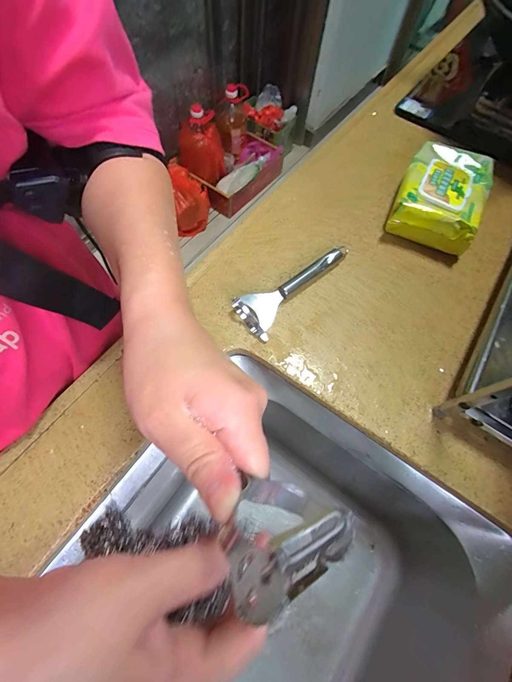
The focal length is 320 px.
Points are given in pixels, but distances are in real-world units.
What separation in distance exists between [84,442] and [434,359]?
0.39 meters

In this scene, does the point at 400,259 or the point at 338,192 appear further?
the point at 338,192

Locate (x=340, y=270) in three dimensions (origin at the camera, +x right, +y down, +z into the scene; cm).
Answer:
(11.2, -9.4, 42.3)

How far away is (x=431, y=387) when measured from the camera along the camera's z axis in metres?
0.36

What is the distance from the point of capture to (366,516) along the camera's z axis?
18.02 inches

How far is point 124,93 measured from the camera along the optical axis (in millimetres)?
217

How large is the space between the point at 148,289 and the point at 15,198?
0.376 feet

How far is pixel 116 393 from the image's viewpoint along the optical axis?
33.3 cm

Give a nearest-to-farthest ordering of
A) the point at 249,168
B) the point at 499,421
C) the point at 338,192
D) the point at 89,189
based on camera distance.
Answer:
the point at 89,189, the point at 499,421, the point at 338,192, the point at 249,168

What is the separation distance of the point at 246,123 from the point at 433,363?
5.114ft

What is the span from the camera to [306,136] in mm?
1730

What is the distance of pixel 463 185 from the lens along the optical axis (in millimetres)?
436

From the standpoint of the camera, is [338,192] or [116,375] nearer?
[116,375]

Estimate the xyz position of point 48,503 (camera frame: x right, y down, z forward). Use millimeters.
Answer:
(-185, 145, 285)

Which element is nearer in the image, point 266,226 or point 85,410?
point 85,410

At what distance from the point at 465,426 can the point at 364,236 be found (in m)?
0.27

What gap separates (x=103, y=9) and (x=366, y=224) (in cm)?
37.2

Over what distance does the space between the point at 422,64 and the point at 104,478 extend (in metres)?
0.95

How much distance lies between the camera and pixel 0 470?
29.5cm

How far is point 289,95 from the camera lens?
5.549ft

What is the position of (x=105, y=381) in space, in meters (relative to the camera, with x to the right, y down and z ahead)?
(-0.158, 0.042, 0.337)

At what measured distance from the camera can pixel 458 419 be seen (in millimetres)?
340

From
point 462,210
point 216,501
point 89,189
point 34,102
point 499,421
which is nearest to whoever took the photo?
point 216,501
